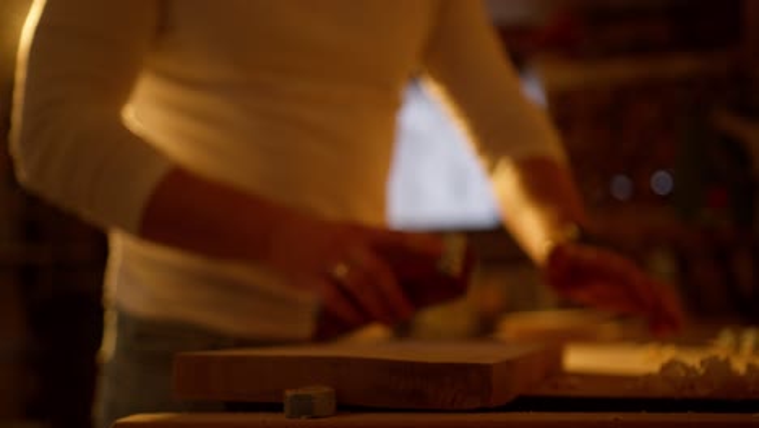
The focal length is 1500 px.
The longest side of the wooden cutting board seen at x=372, y=373 is approximately 36 centimetres.
Taking its longest dimension, the small wooden block seen at x=310, y=402 measures about 5 centimetres.
The camera sees the wooden cutting board seen at x=372, y=373 at a depth of 137 centimetres.
The estimated distance from the wooden cutting board seen at x=372, y=373 to the small wooden block seen at x=310, y=402 is 7 centimetres.
